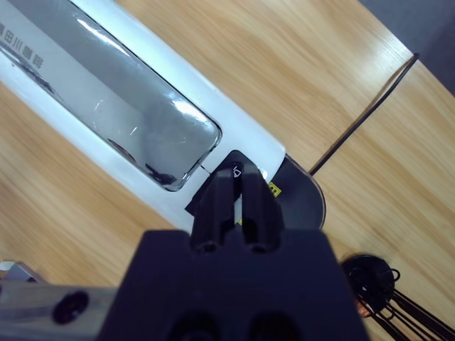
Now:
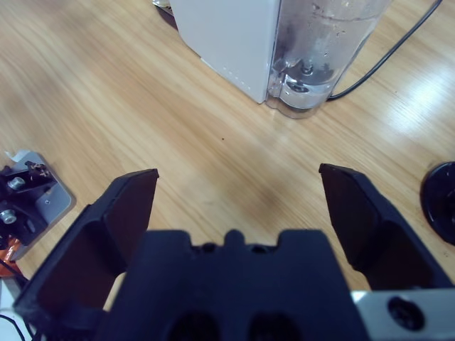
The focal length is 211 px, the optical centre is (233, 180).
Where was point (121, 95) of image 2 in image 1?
[80, 203]
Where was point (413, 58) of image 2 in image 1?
[352, 154]
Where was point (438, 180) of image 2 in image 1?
[345, 271]
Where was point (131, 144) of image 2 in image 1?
[102, 252]
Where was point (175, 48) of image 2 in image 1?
hidden
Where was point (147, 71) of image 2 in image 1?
[100, 175]
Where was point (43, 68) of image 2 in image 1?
out of view
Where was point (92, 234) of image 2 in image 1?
on the gripper
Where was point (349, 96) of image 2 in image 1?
hidden
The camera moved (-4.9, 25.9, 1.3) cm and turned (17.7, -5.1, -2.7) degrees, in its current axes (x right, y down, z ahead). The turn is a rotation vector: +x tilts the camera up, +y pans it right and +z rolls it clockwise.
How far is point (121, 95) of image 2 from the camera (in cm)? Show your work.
Same point in image 1: (80, 203)
Lens distortion: small
Corrected for the turn = (80, 203) rotated by (-17.7, 5.1, 2.7) degrees = (94, 263)
Shift in y = 263 − 95 = 168 px
Pixels from centre = 263 − 180 = 83 px
Depth = (focal length × move down − pixels from centre × move ahead) / shift = (211 × 25.9 − 83 × 1.3) / 168 = (5464.9 − 107.9) / 168 = 5357 / 168 = 31.9 cm
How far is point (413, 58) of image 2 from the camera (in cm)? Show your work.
Same point in image 1: (352, 154)
Lens distortion: too large to triangulate
Depth ≈ 31.4 cm
